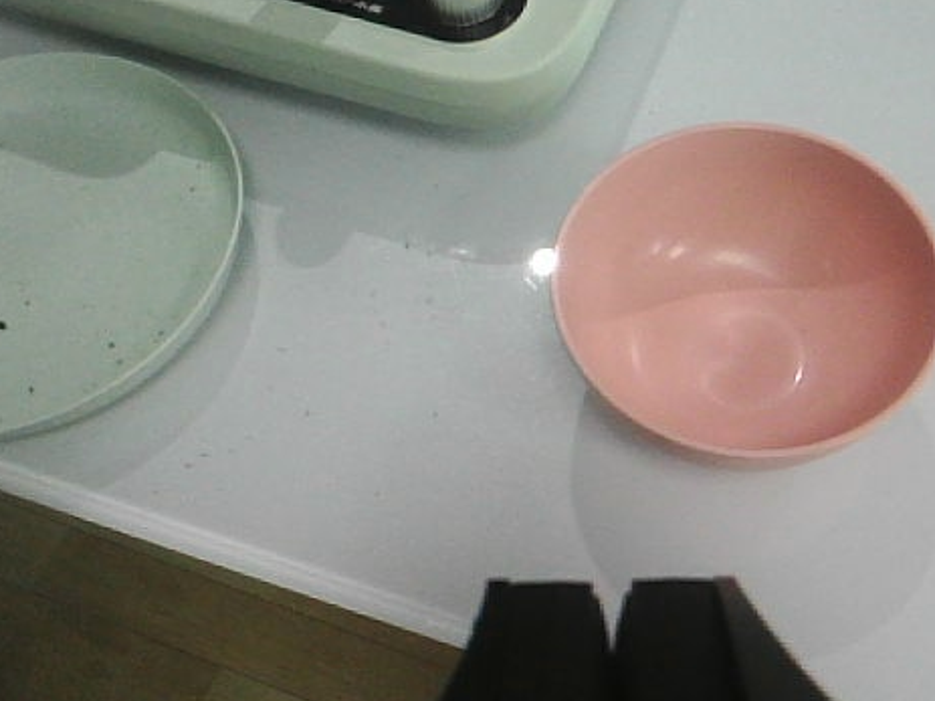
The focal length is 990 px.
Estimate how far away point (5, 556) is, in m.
1.174
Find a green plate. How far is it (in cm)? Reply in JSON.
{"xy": [95, 172], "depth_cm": 42.7}
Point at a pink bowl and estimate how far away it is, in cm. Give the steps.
Location: (750, 279)
Edges: (750, 126), (750, 457)
Size in pixels = 457 - 126 = 331 px
Real size: about 12.5 cm
Depth = focal length * real size / size in pixels = 990 * 12.5 / 331 = 37.4 cm
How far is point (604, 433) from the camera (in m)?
0.377
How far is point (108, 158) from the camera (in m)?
0.430
